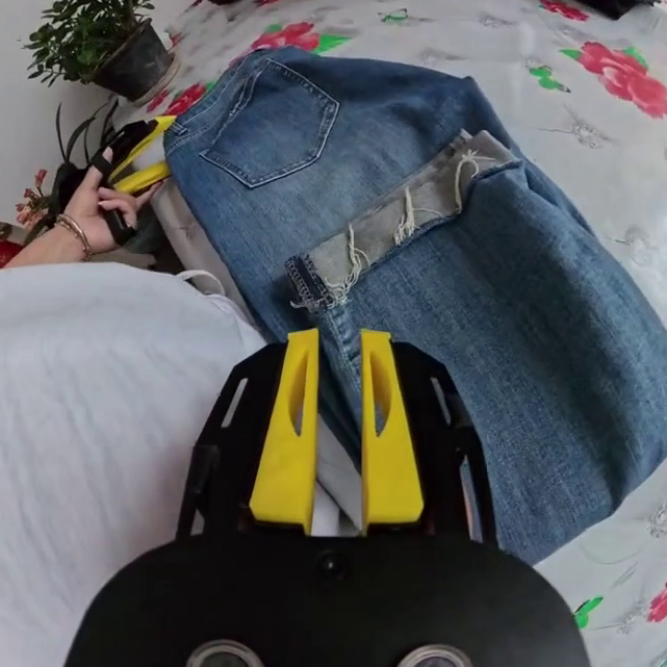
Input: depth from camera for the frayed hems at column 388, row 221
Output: 0.318 m.
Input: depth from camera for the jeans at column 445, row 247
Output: 0.301 m.
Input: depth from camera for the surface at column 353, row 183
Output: 0.346 m.
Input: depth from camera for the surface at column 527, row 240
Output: 0.236 m.
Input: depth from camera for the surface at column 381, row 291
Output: 0.316 m.
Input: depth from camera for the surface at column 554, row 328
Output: 0.225 m.
